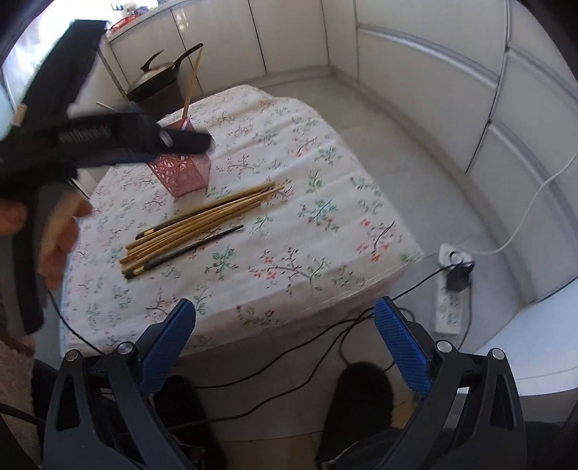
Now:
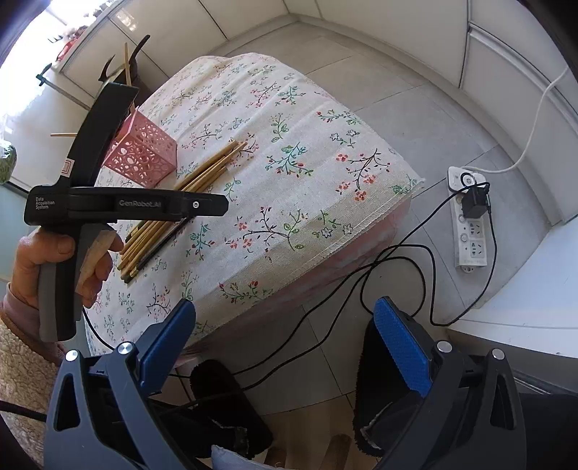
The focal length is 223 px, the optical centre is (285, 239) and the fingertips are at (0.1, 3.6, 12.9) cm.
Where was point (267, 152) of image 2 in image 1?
[301, 201]
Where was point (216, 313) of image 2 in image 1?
[225, 332]
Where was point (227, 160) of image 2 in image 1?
[263, 197]
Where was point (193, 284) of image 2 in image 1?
[207, 299]
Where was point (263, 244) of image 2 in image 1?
[286, 279]
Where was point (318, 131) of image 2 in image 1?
[349, 194]
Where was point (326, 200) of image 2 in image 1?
[347, 255]
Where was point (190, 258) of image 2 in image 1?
[209, 275]
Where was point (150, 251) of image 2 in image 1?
[162, 256]
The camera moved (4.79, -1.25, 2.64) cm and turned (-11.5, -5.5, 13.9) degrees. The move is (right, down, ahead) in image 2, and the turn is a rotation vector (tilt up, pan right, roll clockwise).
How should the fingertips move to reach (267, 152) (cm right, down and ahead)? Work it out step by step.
Match in image 1: (301, 201)
Lens distortion: small
Without the rotation = (301, 201) rotated by (11.5, 5.5, -13.9) degrees = (308, 147)
Parallax in x = 308 - 267 = 41 px
Pixels from centre = 308 - 285 = 23 px
Depth = (focal length * move right - pixels from centre * move ahead) / parallax = (223 * 4.79 - 23 * 2.64) / 41 = (1068.17 - 60.72) / 41 = 1007.45 / 41 = 24.6 cm
Right of the camera: about -2.0 cm
Down from the camera: about -10.1 cm
Offset = (right, down, depth) - fingertips = (-2.0, -10.1, 24.6) - (0.1, 3.6, 12.9) = (-2.1, -13.7, 11.7) cm
If I closed now, would that point be between the fingertips? no
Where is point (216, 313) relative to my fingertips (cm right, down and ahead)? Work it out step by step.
Match in image 1: (225, 332)
Lens distortion: small
Without the rotation = (225, 332) rotated by (11.5, 5.5, -13.9) degrees = (267, 290)
Parallax in x = 267 - 216 = 51 px
Pixels from centre = 267 - 285 = -18 px
Depth = (focal length * move right - pixels from centre * move ahead) / parallax = (223 * 4.79 - (-18) * 2.64) / 51 = (1068.17 - (-47.52)) / 51 = 1115.69 / 51 = 21.9 cm
Right of the camera: about -7.3 cm
Down from the camera: about 7.9 cm
Offset = (right, down, depth) - fingertips = (-7.3, 7.9, 21.9) - (0.1, 3.6, 12.9) = (-7.4, 4.3, 9.0) cm
If I closed now, would that point be between the fingertips? no
